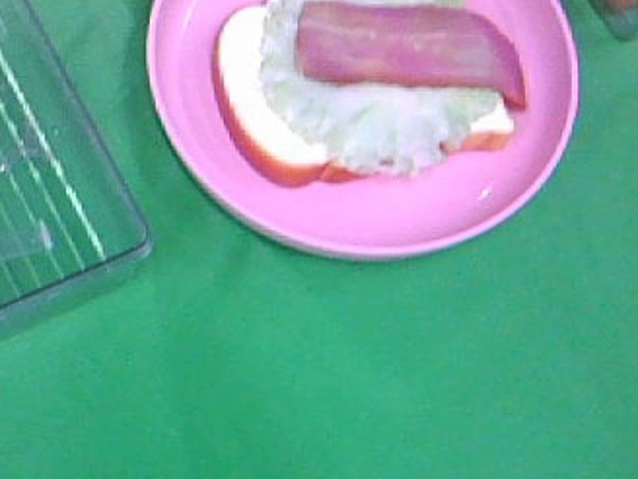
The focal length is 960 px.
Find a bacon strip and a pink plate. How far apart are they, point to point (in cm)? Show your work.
Bacon strip: at (425, 43), depth ~ 47.1 cm
Pink plate: at (368, 219), depth ~ 47.0 cm
Difference across the image ~ 8.9 cm
Depth difference = 47.1 - 47.0 = 0.1 cm
Distance = sqrt(difference across the image**2 + depth difference**2) = sqrt(8.9**2 + 0.1**2) = 8.9 cm
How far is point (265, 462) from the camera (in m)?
0.45
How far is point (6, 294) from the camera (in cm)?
45.4
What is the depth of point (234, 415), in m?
0.45
